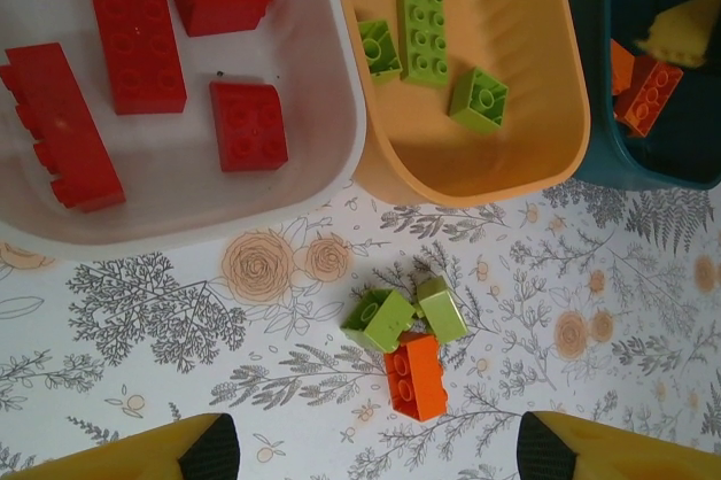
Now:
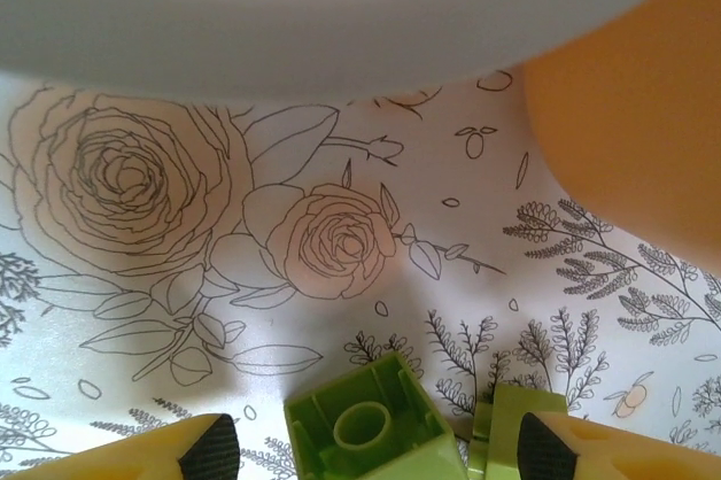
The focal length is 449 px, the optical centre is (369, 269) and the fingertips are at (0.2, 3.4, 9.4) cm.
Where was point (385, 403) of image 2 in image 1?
[374, 304]
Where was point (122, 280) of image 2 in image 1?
[268, 302]
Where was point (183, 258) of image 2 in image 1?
[282, 286]
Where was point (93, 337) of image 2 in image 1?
[267, 327]
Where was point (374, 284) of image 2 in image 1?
[347, 267]
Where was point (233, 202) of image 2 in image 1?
[289, 260]
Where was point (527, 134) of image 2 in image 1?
[367, 194]
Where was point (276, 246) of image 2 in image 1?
[308, 268]
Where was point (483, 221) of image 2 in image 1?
[371, 228]
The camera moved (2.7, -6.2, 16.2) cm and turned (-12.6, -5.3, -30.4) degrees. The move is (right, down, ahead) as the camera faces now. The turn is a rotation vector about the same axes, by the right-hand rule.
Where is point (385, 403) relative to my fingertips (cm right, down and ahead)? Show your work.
Same point in image 1: (374, 304)
Lens distortion: small
With the camera's turn undone = (374, 304) rotated by (12.6, 5.3, 30.4) degrees = (421, 218)
Disparity in y = 218 - 403 = -185 px
Pixels from centre = 218 - 269 = -51 px
Depth = (focal length · move down - pixels from centre · move ahead) / disparity = (449 · (-6.2) - (-51) · 16.2) / (-185) = (-2783.8 - (-826.2)) / (-185) = -1957.6 / (-185) = 10.6 cm
Right of the camera = (x - centre x) · depth / focal length = (385 - 369) · 10.6 / 449 = 0.4 cm
Down from the camera = (y - centre y) · depth / focal length = (403 - 269) · 10.6 / 449 = 3.2 cm
Offset = (right, down, depth) - fingertips = (0.4, 3.2, 10.6) - (0.2, 3.4, 9.4) = (0.2, -0.2, 1.2) cm
Between the fingers? maybe
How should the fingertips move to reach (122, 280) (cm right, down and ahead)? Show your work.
Same point in image 1: (268, 302)
Lens distortion: small
With the camera's turn undone = (268, 302) rotated by (12.6, 5.3, 30.4) degrees = (331, 162)
Disparity in x = 331 - 122 = 209 px
Pixels from centre = 331 - 369 = -38 px
Depth = (focal length · move right - pixels from centre · move ahead) / disparity = (449 · 2.7 - (-38) · 16.2) / 209 = (1212.3 - (-615.6)) / 209 = 1827.9 / 209 = 8.7 cm
Right of the camera = (x - centre x) · depth / focal length = (122 - 369) · 8.7 / 449 = -4.8 cm
Down from the camera = (y - centre y) · depth / focal length = (280 - 269) · 8.7 / 449 = 0.2 cm
Offset = (right, down, depth) - fingertips = (-4.8, 0.2, 8.7) - (0.2, 3.4, 9.4) = (-5.0, -3.2, -0.7) cm
Between the fingers? no
